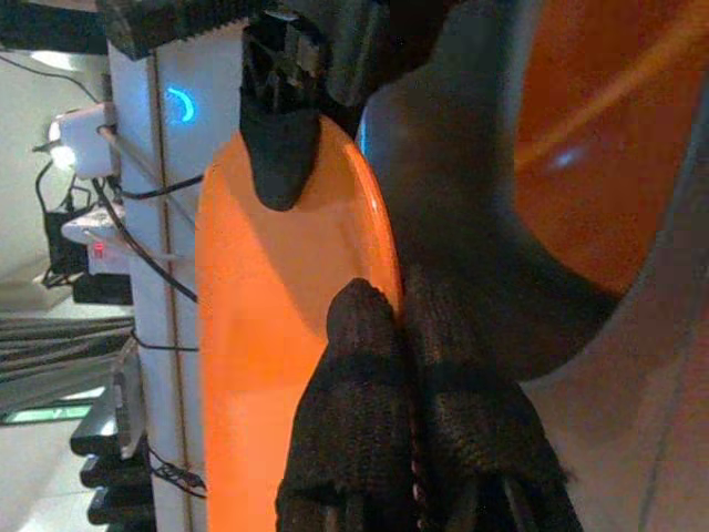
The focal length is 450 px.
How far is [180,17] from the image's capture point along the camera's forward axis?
0.391 ft

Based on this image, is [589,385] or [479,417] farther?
[589,385]

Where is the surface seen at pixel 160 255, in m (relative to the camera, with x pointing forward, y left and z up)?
(0.500, 0.223, 0.014)

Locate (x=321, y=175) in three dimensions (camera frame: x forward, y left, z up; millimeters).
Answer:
(144, 12, 30)

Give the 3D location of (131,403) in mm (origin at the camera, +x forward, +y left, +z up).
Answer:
(506, 259, -156)

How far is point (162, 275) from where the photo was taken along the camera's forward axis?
0.465 metres

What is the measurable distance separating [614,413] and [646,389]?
14 mm

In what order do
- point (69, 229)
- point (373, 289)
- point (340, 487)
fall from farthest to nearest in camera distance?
point (69, 229), point (373, 289), point (340, 487)

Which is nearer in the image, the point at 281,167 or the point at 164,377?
the point at 281,167

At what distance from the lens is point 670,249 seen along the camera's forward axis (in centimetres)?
10.3

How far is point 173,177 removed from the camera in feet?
1.609

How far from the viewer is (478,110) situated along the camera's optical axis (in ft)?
1.502

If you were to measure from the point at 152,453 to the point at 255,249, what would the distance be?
1.587 feet

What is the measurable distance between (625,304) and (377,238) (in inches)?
2.78

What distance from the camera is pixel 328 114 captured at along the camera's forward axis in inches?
5.22

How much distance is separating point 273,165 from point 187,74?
395 millimetres

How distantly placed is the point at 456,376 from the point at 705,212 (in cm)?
7.2

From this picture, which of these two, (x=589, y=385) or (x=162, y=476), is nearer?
(x=589, y=385)

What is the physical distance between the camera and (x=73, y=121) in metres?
0.435

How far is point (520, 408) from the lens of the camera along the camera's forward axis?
6.3 centimetres

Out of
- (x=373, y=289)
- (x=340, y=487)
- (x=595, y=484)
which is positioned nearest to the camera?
(x=340, y=487)

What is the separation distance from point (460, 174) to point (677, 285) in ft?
1.213

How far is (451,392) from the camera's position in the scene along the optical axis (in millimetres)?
64
